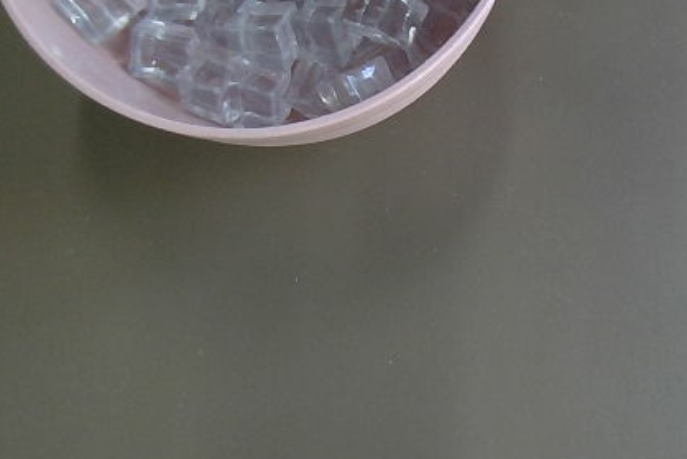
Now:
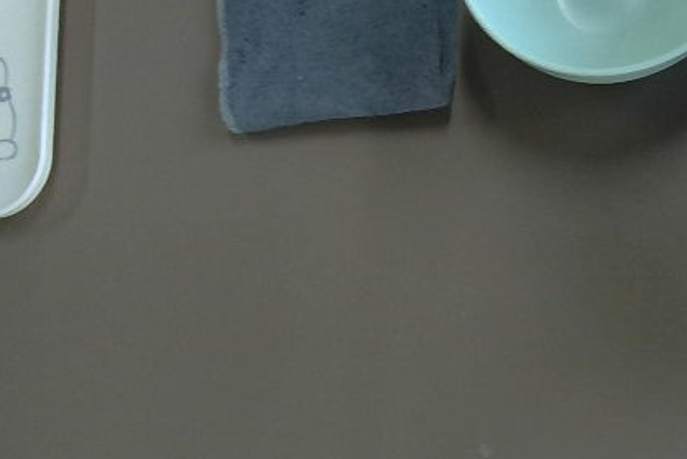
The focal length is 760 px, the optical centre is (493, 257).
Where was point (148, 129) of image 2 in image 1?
out of view
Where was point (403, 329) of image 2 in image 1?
out of view
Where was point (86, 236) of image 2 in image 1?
out of view
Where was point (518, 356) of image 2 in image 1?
out of view
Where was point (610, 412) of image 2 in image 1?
out of view
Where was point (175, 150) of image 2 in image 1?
out of view
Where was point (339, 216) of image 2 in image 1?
out of view
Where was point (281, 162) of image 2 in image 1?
out of view
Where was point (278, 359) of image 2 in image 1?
out of view
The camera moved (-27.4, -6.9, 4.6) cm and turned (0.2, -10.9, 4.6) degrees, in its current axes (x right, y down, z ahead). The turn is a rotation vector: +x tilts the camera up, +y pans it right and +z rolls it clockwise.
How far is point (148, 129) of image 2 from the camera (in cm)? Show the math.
Match in image 1: out of view, so can't triangulate
Depth: about 42.3 cm
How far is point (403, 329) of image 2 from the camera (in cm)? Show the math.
Match in image 1: out of view, so can't triangulate
Depth: about 38.0 cm
